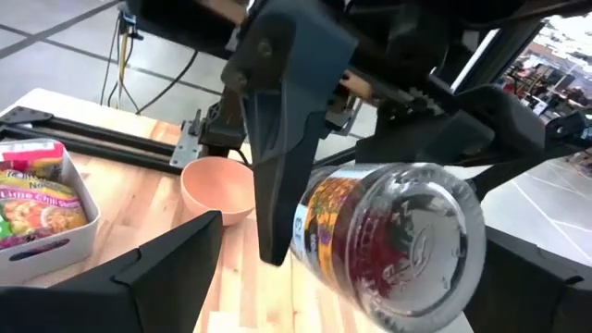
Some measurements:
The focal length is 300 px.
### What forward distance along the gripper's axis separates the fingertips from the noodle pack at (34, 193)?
About 24.2 cm, forward only.

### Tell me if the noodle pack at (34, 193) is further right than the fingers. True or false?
false

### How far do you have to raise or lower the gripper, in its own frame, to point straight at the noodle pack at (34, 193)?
Move 10.1 cm down.

